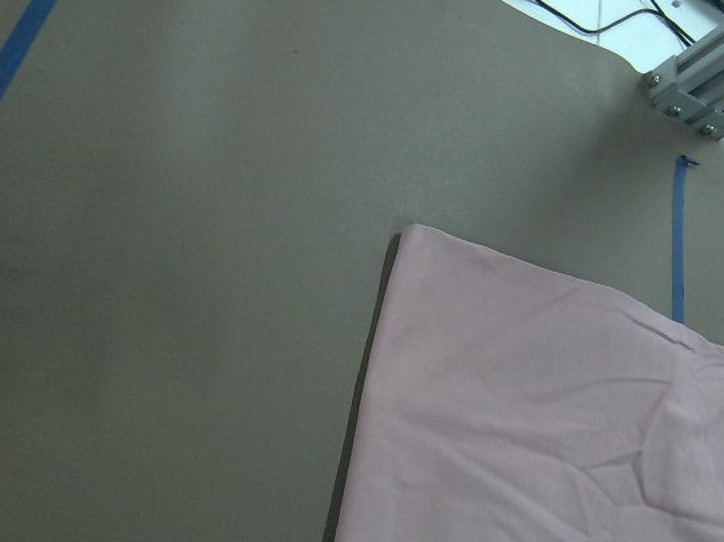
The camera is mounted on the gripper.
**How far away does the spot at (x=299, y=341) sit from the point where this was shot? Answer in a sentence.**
Looking through the camera, the spot at (x=299, y=341) is about 11.5 in away.

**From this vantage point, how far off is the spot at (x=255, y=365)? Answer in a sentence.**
In this image, the depth of the spot at (x=255, y=365) is roughly 11.0 in.

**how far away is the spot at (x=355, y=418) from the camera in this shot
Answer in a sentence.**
In this image, the depth of the spot at (x=355, y=418) is roughly 11.4 in.

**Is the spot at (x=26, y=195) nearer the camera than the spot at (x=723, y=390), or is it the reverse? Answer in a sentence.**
In the comparison between the spot at (x=26, y=195) and the spot at (x=723, y=390), the closer to the camera is the spot at (x=26, y=195).

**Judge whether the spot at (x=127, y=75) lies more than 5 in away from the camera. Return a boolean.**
True

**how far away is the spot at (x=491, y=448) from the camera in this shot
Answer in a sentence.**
From the lens, the spot at (x=491, y=448) is about 12.3 in away.

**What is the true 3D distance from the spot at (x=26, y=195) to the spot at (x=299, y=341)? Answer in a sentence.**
The estimated distance from the spot at (x=299, y=341) to the spot at (x=26, y=195) is 5.3 in.

